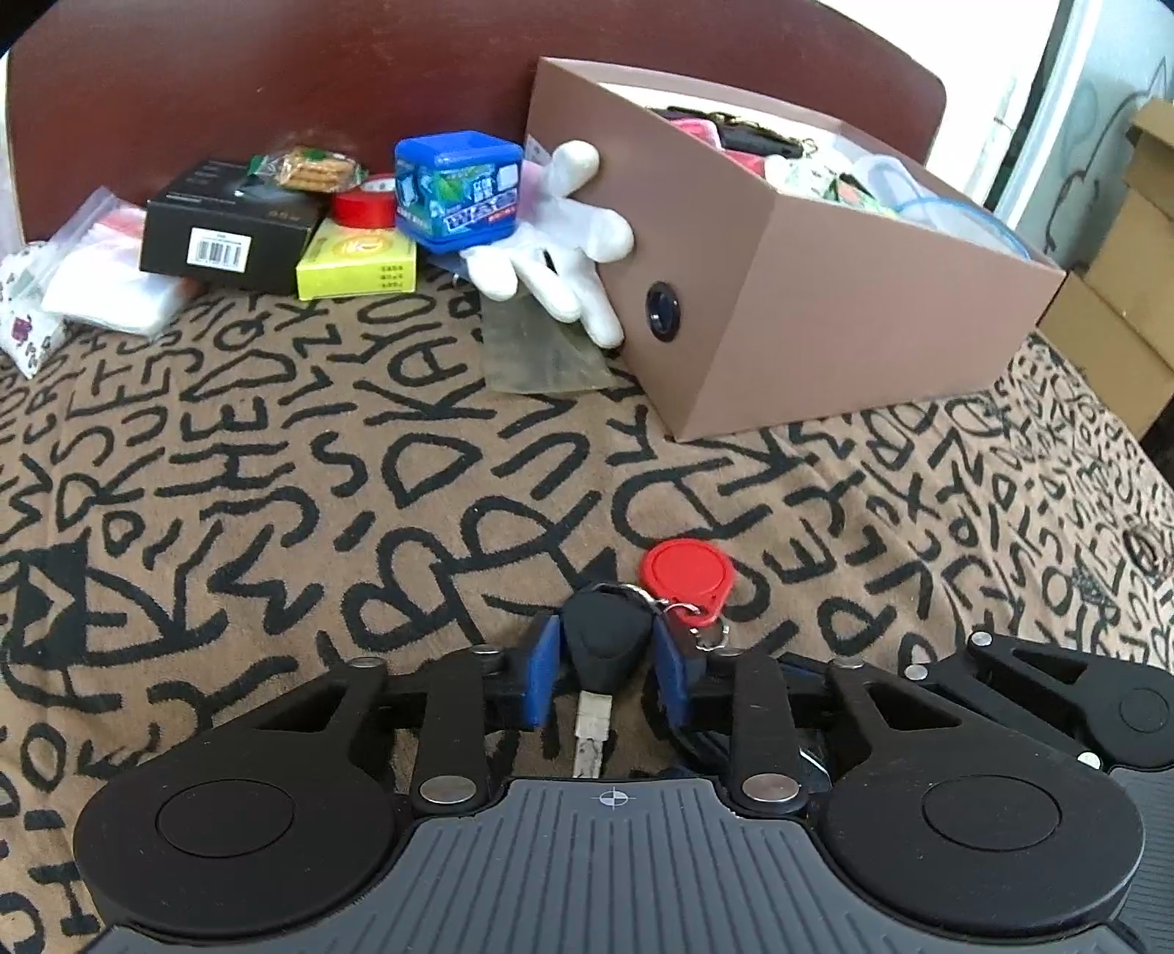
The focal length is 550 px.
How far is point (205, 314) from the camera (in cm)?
22.7
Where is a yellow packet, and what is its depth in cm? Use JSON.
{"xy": [358, 261], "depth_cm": 24.5}
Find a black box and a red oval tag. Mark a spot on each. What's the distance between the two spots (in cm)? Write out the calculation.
Black box: at (228, 224), depth ≈ 20.5 cm
Red oval tag: at (687, 574), depth ≈ 17.7 cm
Difference across the image ≈ 27.6 cm
Depth difference = 20.5 − 17.7 = 2.8 cm
Distance = √(difference across the image² + depth difference²) = √(27.6² + 2.8²) = 27.7 cm
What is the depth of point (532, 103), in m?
0.298
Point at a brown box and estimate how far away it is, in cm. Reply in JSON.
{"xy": [793, 294], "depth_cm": 18.3}
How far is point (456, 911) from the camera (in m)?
0.040
